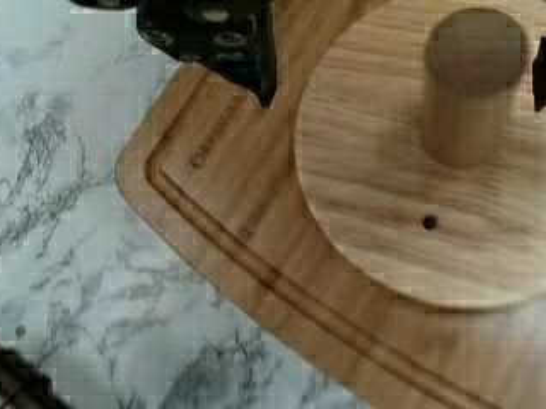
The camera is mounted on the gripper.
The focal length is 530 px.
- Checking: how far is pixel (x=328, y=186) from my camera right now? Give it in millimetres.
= 226
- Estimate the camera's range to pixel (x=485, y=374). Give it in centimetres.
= 21.4
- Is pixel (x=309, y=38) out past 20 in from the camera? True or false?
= false
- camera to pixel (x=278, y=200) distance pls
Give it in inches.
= 10.0
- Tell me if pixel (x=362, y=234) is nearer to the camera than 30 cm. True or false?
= true
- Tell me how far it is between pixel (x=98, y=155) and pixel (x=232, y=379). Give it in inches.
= 5.8
